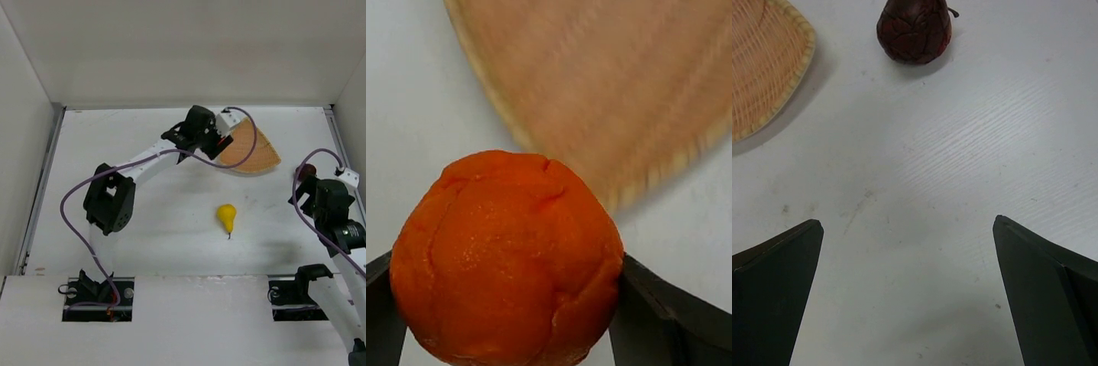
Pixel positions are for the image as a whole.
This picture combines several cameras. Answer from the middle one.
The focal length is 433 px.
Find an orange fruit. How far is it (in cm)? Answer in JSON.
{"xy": [507, 265], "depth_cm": 10.0}
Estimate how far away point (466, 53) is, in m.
0.256
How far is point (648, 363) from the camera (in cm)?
9.5
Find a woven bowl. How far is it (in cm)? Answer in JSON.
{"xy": [639, 49], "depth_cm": 26.1}
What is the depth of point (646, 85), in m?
0.258
